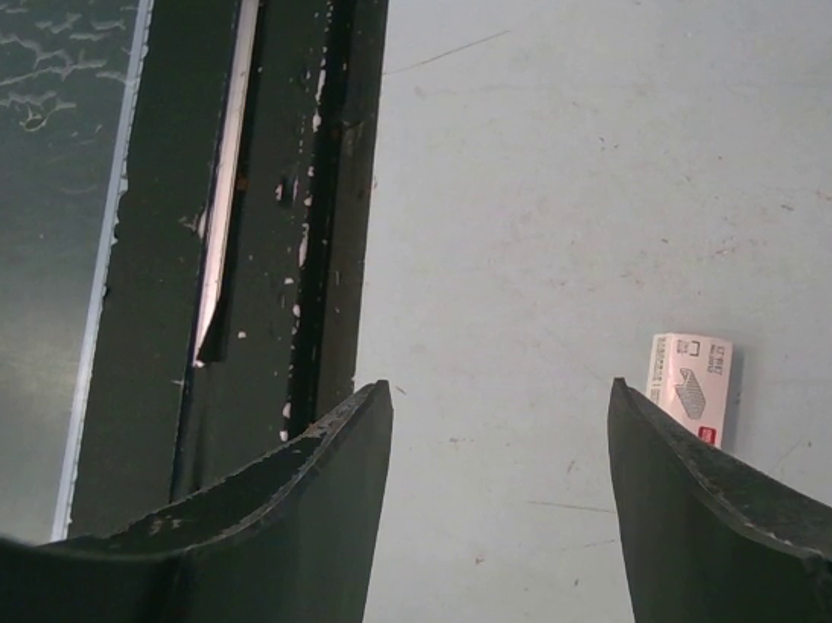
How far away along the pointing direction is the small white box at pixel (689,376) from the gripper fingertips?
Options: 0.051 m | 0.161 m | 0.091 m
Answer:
0.091 m
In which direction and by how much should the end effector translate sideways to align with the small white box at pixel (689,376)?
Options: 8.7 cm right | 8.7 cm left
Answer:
8.7 cm right
